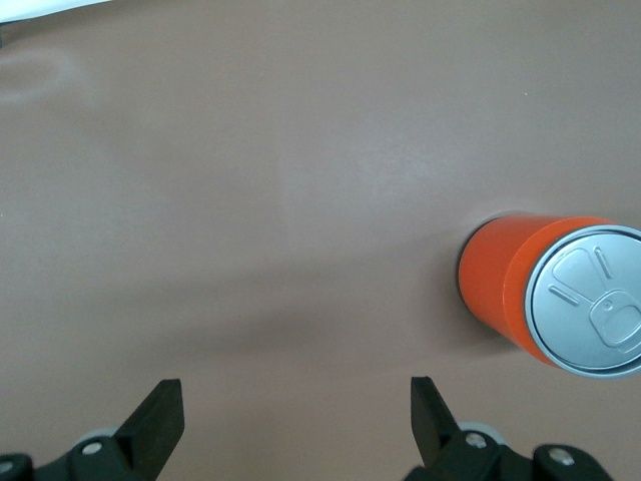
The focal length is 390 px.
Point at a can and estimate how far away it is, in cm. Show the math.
Pixel: (551, 281)
Edge pixels: (549, 216), (549, 363)
Size in the image = 363 - 216 = 147 px
Actual size ≈ 16.5 cm
Depth = focal length · actual size / size in the image = 390 · 16.5 / 147 = 43.8 cm
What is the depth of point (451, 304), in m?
0.61
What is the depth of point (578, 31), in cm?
56.5
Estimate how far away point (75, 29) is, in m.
0.59
